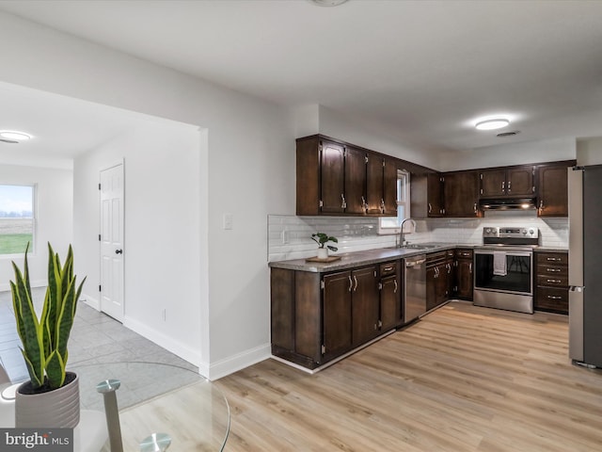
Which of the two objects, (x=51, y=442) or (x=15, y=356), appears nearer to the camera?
(x=51, y=442)

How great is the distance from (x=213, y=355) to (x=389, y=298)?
2009mm

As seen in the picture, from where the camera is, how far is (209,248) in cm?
290

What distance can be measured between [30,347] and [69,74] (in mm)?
1861

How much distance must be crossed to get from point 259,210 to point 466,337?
2.72 metres

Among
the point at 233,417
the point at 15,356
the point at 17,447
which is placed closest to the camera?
the point at 17,447

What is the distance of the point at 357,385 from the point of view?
9.03 ft

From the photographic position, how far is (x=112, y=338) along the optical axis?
392 cm

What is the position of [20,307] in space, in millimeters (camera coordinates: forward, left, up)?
(1043, 846, -245)

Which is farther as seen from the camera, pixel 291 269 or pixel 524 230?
pixel 524 230

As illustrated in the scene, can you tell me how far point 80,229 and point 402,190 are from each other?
5.40 metres

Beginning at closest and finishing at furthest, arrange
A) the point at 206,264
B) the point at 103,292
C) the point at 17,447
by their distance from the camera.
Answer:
the point at 17,447, the point at 206,264, the point at 103,292

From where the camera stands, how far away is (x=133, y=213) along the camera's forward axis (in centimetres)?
418

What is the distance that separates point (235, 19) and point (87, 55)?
1028 millimetres

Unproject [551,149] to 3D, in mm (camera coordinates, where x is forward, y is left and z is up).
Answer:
(5102, -3693, 1129)

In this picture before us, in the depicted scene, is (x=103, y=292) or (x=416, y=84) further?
(x=103, y=292)

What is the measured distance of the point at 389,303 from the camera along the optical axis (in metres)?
3.89

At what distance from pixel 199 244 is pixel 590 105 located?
4.18 meters

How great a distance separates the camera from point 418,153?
18.1 feet

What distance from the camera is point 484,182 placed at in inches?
222

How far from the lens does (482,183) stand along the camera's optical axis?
5.67 meters

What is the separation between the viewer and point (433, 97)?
3371 mm

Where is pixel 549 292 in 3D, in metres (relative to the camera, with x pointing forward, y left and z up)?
(4.83, -3.47, -0.92)
